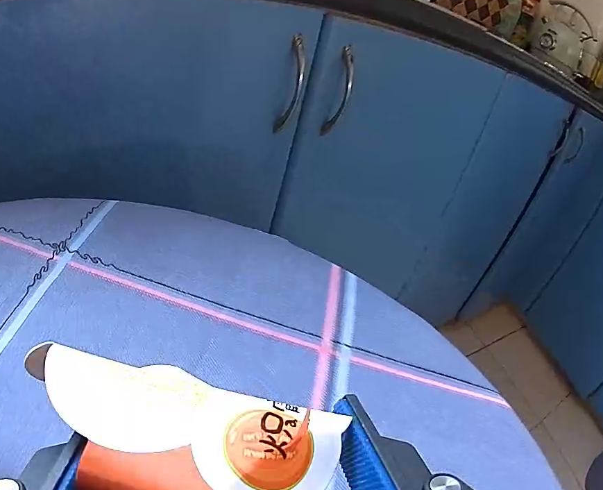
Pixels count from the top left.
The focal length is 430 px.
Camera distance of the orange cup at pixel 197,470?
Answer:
Relative to the camera, the orange cup at pixel 197,470 sits at a depth of 7.8 cm.
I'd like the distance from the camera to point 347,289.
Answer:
The camera is separated from point 347,289 by 27.4 cm.
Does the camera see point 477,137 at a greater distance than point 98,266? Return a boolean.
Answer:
True
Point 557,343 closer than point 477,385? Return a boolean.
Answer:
False
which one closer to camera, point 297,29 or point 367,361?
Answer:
Of point 297,29 and point 367,361, the shallower in depth is point 367,361.
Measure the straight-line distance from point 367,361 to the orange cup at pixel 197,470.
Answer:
The straight-line distance between point 367,361 and the orange cup at pixel 197,470 is 16.7 cm.
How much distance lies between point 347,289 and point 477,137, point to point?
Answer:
The segment joining point 347,289 and point 477,137 has a length of 53.3 cm.
